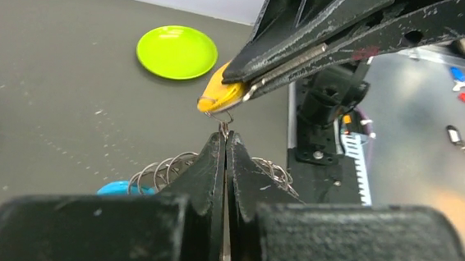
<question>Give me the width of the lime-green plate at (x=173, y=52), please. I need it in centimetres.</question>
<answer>15.3 cm.</answer>
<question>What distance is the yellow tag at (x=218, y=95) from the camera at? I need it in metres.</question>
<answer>0.139 m.</answer>
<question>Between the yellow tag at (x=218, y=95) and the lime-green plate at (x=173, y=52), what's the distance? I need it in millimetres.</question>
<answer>505 mm.</answer>
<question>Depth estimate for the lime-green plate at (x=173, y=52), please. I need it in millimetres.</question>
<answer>626 mm.</answer>
